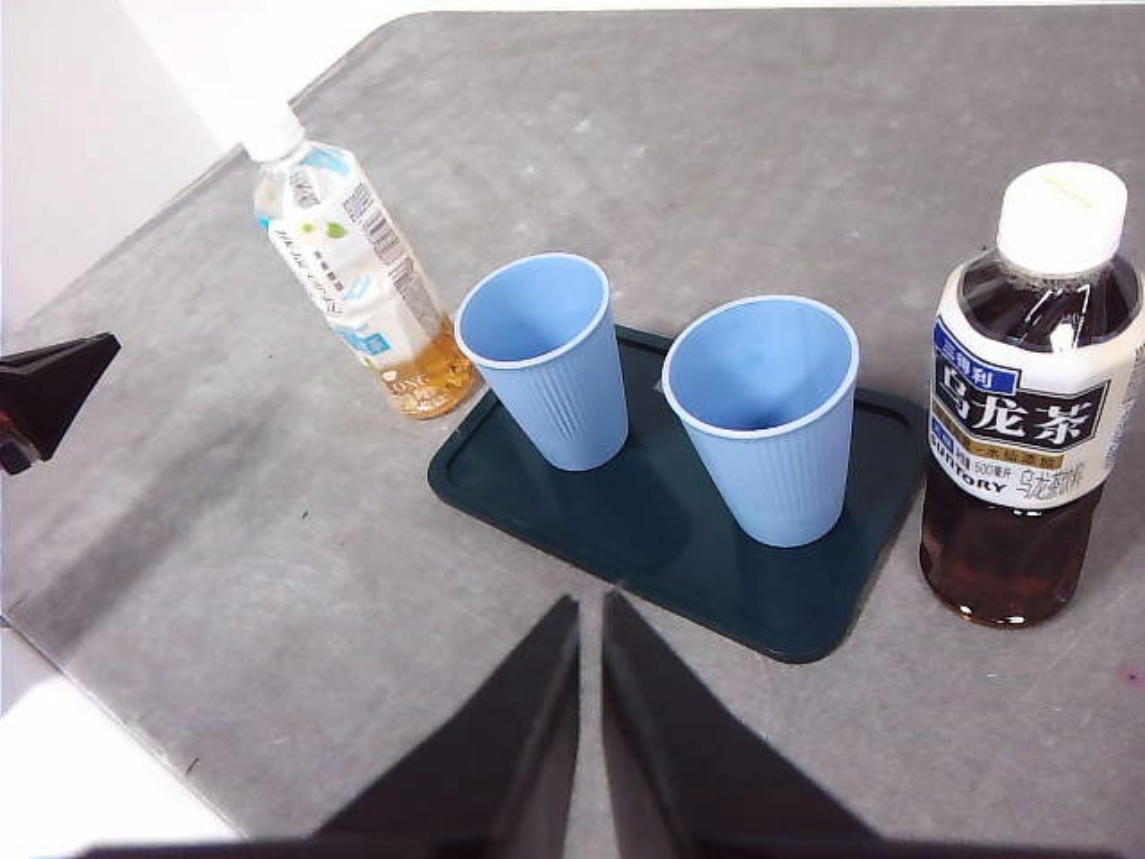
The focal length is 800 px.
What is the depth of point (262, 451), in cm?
56.2
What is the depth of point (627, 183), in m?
0.638
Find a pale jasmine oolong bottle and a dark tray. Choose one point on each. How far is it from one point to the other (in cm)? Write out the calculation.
Pale jasmine oolong bottle: at (355, 276), depth: about 44.9 cm
Dark tray: at (680, 539), depth: about 42.2 cm
Difference across the image: about 22.8 cm
Depth difference = 44.9 - 42.2 = 2.7 cm
Distance = sqrt(difference across the image^2 + depth difference^2) = sqrt(22.8^2 + 2.7^2) = 23.0 cm
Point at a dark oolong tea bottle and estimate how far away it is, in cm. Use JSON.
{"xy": [1036, 408], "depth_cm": 24.6}
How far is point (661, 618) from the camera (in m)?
0.401
